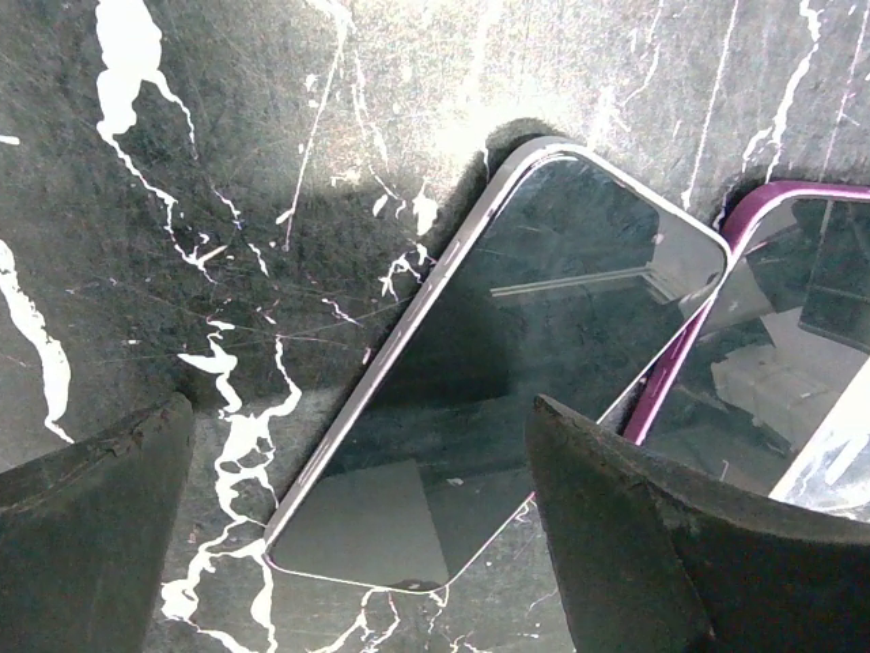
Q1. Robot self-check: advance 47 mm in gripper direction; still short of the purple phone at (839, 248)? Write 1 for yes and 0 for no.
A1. 0

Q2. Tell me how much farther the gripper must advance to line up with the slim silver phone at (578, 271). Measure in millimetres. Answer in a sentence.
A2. The approach-axis offset between the TCP and the slim silver phone at (578, 271) is 20 mm.

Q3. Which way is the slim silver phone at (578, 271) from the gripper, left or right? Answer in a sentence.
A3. The slim silver phone at (578, 271) lies to the gripper's right.

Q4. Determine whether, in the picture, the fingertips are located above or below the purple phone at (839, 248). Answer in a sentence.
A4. The fingertips appear below the purple phone at (839, 248) in the picture.

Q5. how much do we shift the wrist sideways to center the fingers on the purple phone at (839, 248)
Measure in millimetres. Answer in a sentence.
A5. The left/right gap between the gripper fingers and the purple phone at (839, 248) measures 128 mm right.

